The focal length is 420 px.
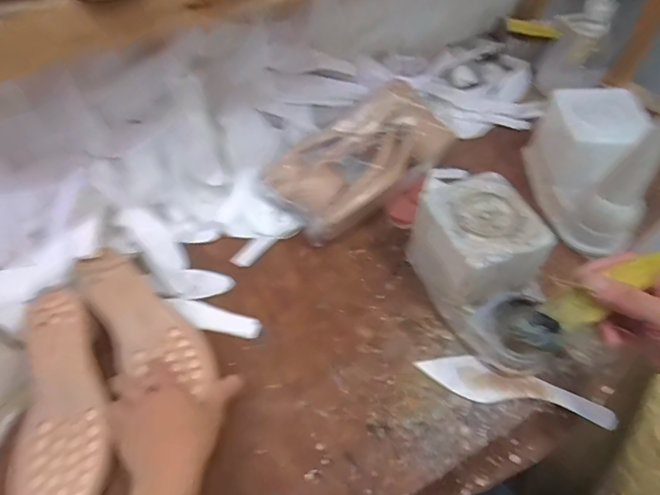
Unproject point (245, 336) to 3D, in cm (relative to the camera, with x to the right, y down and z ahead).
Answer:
(-10.0, 10.5, 49.5)

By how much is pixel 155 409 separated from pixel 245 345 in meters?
0.125

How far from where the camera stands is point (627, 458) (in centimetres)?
53.2

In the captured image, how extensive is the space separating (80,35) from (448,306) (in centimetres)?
42.1

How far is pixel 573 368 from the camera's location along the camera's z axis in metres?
0.453

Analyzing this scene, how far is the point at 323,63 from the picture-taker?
0.709 m

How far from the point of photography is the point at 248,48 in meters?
0.644

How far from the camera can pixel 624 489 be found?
53.8cm

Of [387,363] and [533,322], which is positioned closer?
[533,322]

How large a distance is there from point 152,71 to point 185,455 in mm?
493

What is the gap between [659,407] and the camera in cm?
49.4

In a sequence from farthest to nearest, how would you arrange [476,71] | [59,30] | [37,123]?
1. [476,71]
2. [37,123]
3. [59,30]

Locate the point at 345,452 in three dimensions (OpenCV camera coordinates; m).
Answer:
(0.015, 0.206, 0.421)

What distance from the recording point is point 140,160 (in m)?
0.567

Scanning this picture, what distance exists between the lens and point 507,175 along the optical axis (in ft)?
2.073

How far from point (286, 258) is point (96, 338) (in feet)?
0.785

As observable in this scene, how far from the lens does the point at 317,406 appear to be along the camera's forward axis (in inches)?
17.56

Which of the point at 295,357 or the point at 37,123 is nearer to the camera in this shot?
the point at 295,357

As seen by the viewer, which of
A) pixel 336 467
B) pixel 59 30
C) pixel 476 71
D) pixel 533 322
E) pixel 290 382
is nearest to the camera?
pixel 59 30

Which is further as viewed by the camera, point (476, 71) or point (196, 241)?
point (476, 71)

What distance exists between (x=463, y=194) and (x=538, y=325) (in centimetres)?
16.9

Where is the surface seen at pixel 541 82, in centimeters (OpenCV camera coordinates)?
(37.8, -29.4, 74.6)
